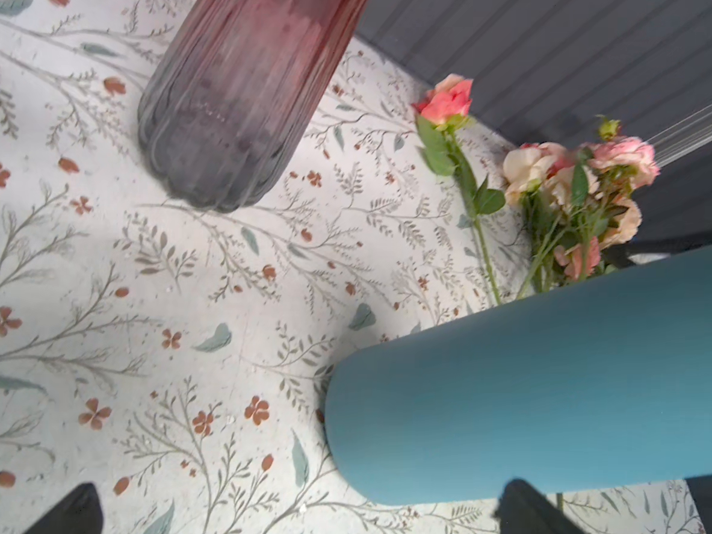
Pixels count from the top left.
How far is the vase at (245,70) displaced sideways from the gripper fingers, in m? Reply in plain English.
I need to move sideways to line up with the vase at (245,70), and the move is 0.027 meters to the left.
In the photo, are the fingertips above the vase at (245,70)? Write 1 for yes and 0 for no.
0.
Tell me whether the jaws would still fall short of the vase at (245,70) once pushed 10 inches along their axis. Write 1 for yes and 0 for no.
0
